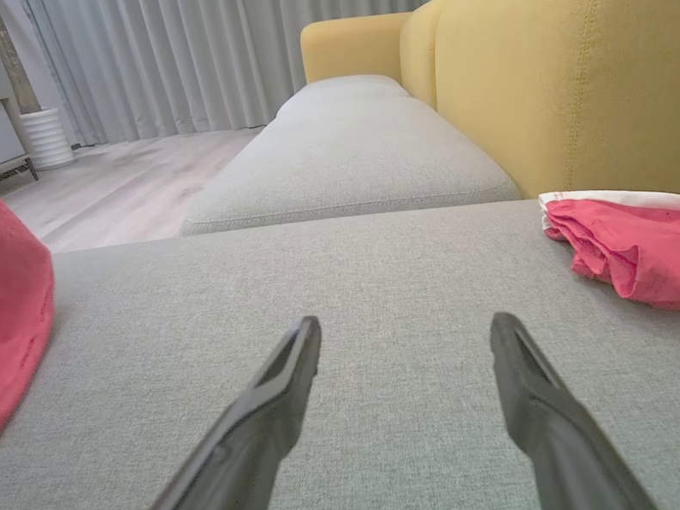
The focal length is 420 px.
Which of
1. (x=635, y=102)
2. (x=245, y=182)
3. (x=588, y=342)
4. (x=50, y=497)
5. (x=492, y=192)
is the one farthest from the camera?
(x=245, y=182)

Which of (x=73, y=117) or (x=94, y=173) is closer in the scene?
(x=94, y=173)

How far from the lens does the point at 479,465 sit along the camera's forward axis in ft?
0.58

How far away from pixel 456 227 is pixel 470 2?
894 mm

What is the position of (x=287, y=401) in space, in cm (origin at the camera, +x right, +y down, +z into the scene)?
(-1.0, 2.9, 8.3)

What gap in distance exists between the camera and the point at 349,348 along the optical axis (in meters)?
0.25

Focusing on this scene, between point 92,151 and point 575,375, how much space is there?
13.295 ft

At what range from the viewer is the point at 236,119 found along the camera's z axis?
12.232 feet

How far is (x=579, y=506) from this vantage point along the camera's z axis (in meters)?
0.06

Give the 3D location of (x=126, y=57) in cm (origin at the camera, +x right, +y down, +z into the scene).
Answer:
(-162.1, -150.3, 358.1)

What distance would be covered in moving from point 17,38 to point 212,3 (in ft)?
4.36

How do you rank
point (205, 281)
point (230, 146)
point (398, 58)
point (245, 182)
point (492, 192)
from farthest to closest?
1. point (230, 146)
2. point (398, 58)
3. point (245, 182)
4. point (492, 192)
5. point (205, 281)

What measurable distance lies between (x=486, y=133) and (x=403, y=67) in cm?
168.7

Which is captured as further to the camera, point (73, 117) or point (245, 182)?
point (73, 117)

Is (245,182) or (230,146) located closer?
(245,182)

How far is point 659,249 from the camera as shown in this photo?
0.772ft

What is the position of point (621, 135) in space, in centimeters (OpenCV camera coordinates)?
(38.2, -16.5, 53.9)

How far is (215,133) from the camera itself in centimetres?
364.3

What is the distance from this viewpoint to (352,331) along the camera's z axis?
269 mm

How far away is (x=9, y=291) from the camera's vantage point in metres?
0.32

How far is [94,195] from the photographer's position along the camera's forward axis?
233.1 cm

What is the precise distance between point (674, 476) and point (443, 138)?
0.77 m

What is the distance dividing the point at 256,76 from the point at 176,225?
88.78 inches
